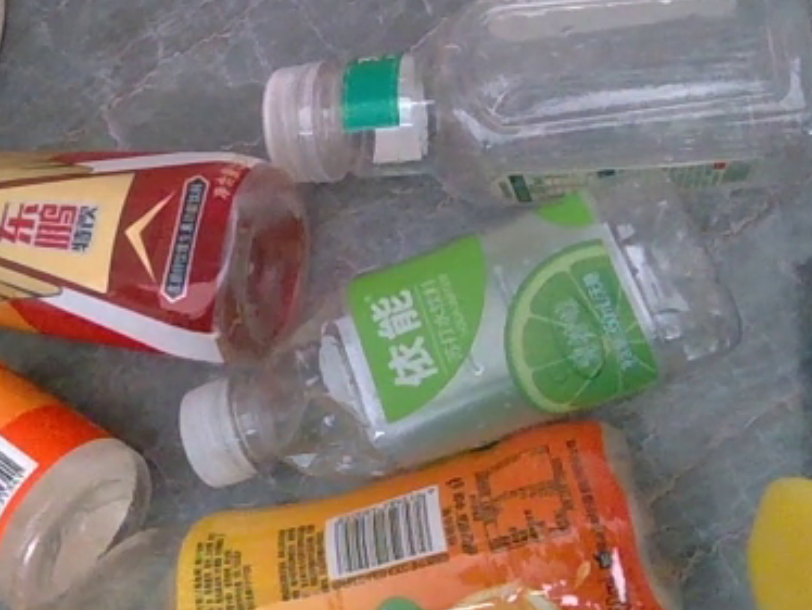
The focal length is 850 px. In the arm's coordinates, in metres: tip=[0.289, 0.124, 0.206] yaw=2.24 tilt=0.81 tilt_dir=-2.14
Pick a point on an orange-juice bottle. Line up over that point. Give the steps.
Orange-juice bottle: pixel (489, 572)
Where the gripper would land: (505, 485)
Gap right in the picture: about -0.004 m
Gap up in the picture: about -0.020 m
Picture right, in the arm's axes = (cos(yaw), sin(yaw)) = (cos(2.24), sin(2.24)) = (-0.620, 0.784)
Picture up, in the arm's axes = (-sin(yaw), cos(yaw)) = (-0.784, -0.620)
Move = gap right * picture right + gap up * picture up = -0.004 * (-0.620, 0.784) + (-0.020) * (-0.784, -0.620) = (0.018, 0.009) m
New position = tip + move = (0.289, 0.124) + (0.018, 0.009) = (0.307, 0.133) m
Distance to move = sqrt(0.018^2 + 0.009^2) = 0.02012 m
Lined up to begin with (within 0.02 m)? 0.02012 >= 0.02, so no
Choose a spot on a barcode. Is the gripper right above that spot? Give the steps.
Barcode: pixel (398, 530)
Where the gripper would land: (505, 485)
Gap right in the picture: about -0.028 m
Gap up in the picture: about -0.011 m
Picture right, in the arm's axes = (cos(yaw), sin(yaw)) = (cos(2.24), sin(2.24)) = (-0.620, 0.784)
Picture up, in the arm's axes = (-sin(yaw), cos(yaw)) = (-0.784, -0.620)
Move = gap right * picture right + gap up * picture up = -0.028 * (-0.620, 0.784) + (-0.011) * (-0.784, -0.620) = (0.026, -0.015) m
New position = tip + move = (0.289, 0.124) + (0.026, -0.015) = (0.315, 0.109) m
Distance to move = sqrt(0.026^2 + (-0.015)^2) = 0.030 m
Lined up (within 0.02 m)? 0.030 >= 0.02, so no
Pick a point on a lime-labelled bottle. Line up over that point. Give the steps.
Lime-labelled bottle: pixel (552, 313)
Where the gripper would land: (505, 485)
Gap right in the picture: about 0.016 m
Gap up in the picture: about 0.044 m
Picture right, in the arm's axes = (cos(yaw), sin(yaw)) = (cos(2.24), sin(2.24)) = (-0.620, 0.784)
Picture up, in the arm's axes = (-sin(yaw), cos(yaw)) = (-0.784, -0.620)
Move = gap right * picture right + gap up * picture up = 0.016 * (-0.620, 0.784) + 0.044 * (-0.784, -0.620) = (-0.044, -0.015) m
New position = tip + move = (0.289, 0.124) + (-0.044, -0.015) = (0.245, 0.109) m
Distance to move = sqrt((-0.044)^2 + (-0.015)^2) = 0.046 m
Lined up to begin with (within 0.02 m)? 0.046 >= 0.02, so no
